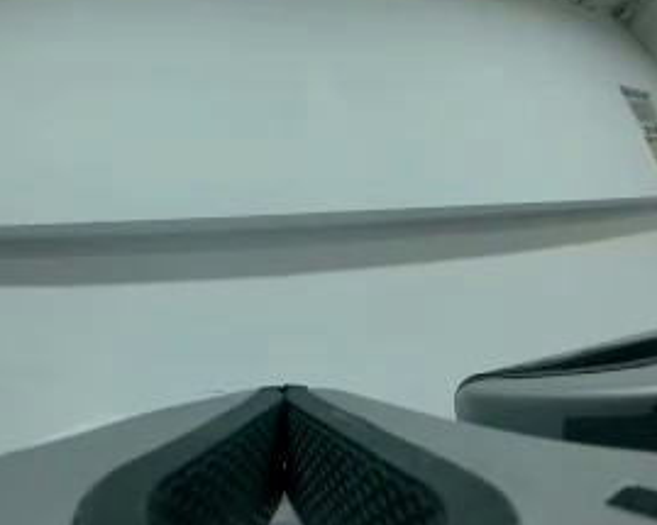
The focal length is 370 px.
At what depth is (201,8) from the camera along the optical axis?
1.176m

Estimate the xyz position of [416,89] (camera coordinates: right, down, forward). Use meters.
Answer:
(0.363, -0.675, 1.353)

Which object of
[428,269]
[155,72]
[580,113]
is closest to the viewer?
[155,72]

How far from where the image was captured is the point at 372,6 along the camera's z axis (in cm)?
142.8

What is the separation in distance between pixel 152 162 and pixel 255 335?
61.5 cm

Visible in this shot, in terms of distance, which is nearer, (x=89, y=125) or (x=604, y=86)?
(x=89, y=125)

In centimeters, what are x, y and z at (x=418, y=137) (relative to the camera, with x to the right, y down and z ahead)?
(33.8, -44.7, 129.0)

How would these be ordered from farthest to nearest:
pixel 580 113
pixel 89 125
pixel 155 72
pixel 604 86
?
pixel 604 86 → pixel 580 113 → pixel 155 72 → pixel 89 125

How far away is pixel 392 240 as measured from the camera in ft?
4.304

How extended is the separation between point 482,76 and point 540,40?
719mm

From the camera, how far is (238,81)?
1138mm

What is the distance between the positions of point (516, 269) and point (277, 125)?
1084 mm

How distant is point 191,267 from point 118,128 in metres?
0.505

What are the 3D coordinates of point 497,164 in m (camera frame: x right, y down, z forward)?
(0.666, -0.366, 1.369)

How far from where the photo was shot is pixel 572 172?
1.509m

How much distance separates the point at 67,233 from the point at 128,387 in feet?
1.639

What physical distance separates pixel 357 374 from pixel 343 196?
1.850ft

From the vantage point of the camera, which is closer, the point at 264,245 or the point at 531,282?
the point at 264,245

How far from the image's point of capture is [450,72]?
1.442 meters

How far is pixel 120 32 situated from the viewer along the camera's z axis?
41.52 inches

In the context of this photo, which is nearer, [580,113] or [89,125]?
[89,125]

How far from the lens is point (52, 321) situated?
3.044ft

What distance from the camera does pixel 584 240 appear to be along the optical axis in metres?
1.611
